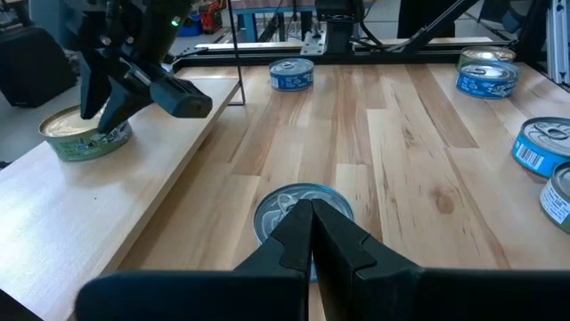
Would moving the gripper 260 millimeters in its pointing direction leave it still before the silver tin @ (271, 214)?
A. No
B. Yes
A
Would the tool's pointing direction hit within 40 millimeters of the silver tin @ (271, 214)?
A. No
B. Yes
A
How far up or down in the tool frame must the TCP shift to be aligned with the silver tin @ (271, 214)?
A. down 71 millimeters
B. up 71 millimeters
A
